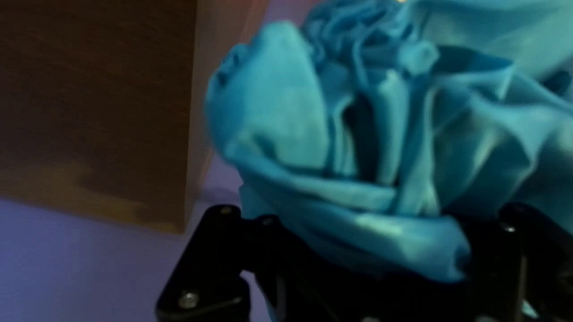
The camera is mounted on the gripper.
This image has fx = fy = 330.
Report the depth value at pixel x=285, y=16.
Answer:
28.5 in
